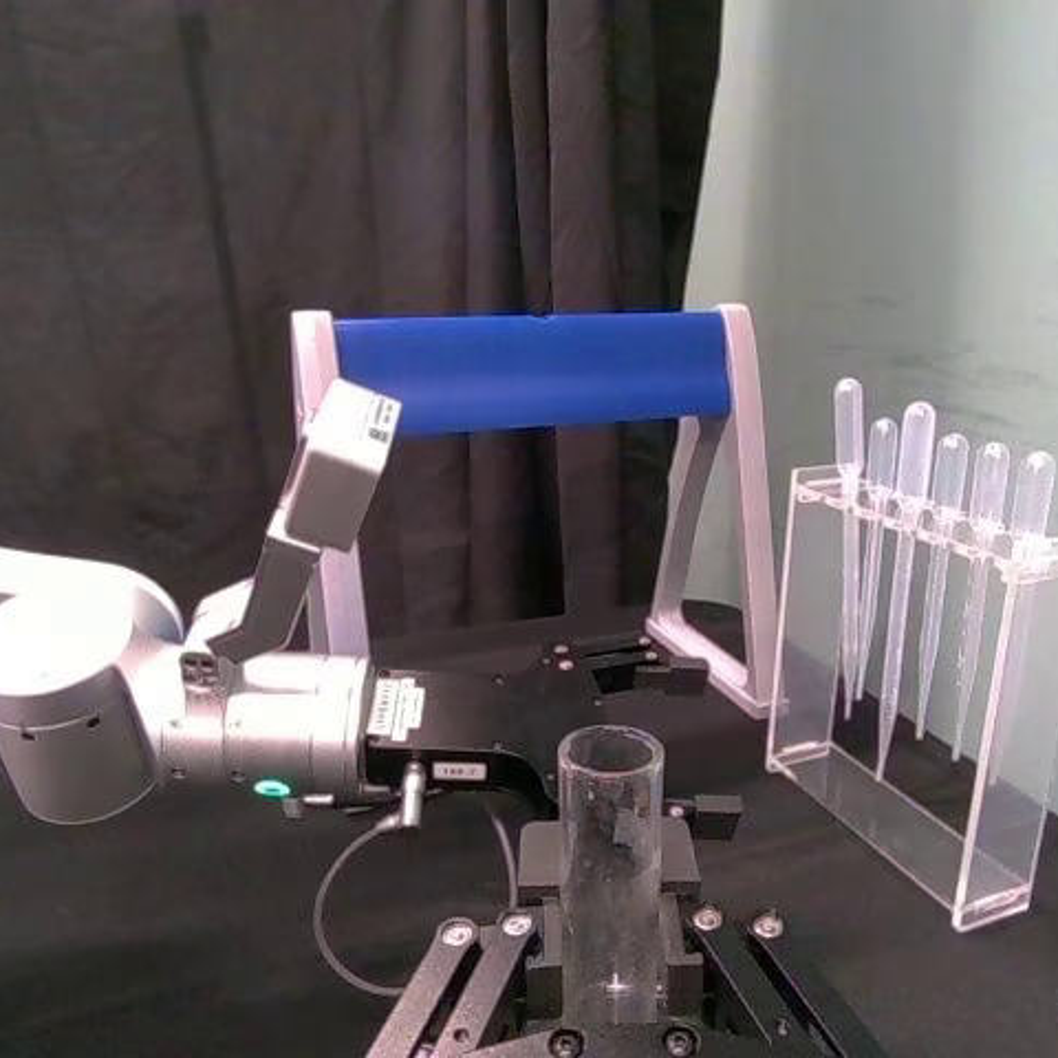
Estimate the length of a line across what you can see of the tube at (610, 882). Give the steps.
Physical size ≈ 1.7 cm
Edges: (561, 883), (663, 882)
Apparent size = √((663 - 561)² + (883 - 882)²) = 102 px
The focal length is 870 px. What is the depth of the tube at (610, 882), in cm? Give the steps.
Depth = focal length × physical size / apparent size = 870 × 1.7 / 102 = 14.5 cm
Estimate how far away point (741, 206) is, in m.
1.212
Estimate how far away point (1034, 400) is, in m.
0.786
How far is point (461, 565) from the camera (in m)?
1.110
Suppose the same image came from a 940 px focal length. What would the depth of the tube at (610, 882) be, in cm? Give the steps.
Depth = focal length × physical size / apparent size = 940 × 1.7 / 102 = 15.7 cm
